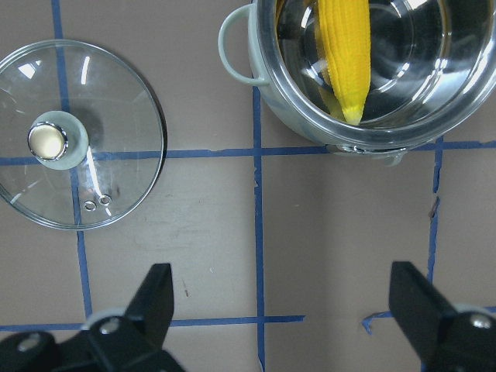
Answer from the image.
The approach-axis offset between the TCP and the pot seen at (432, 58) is 26.7 centimetres.
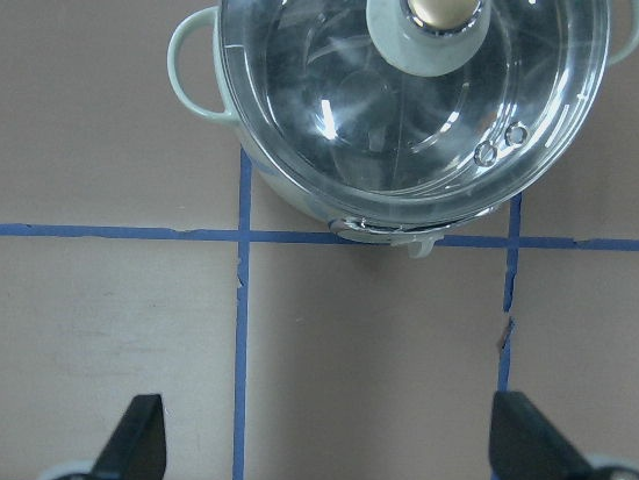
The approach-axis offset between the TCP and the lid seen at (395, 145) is 26.1 centimetres.
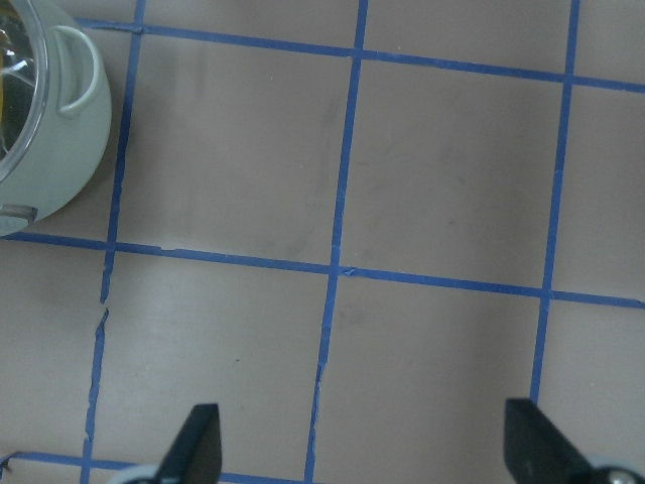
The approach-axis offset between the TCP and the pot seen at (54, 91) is 23.8 centimetres.
